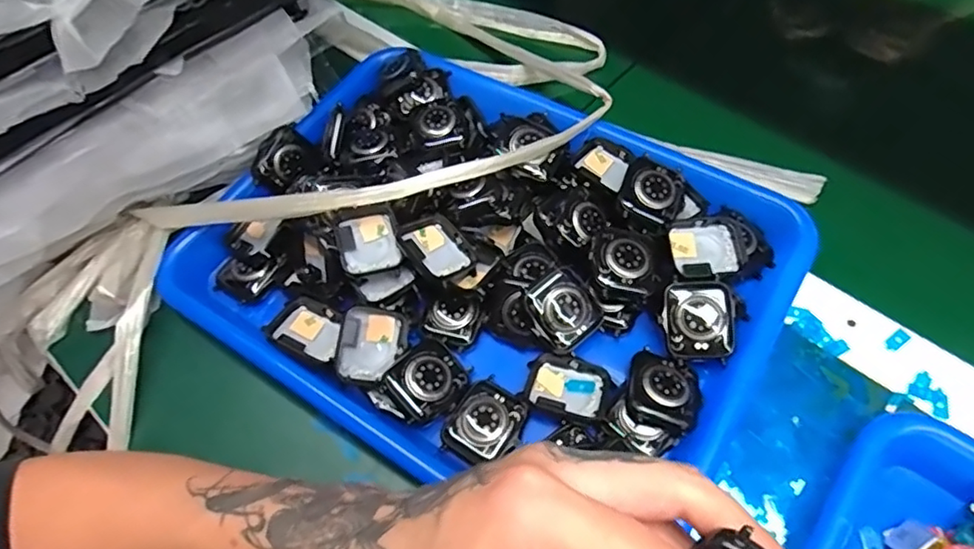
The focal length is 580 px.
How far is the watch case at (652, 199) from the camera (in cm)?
34.9
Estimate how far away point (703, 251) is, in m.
0.330
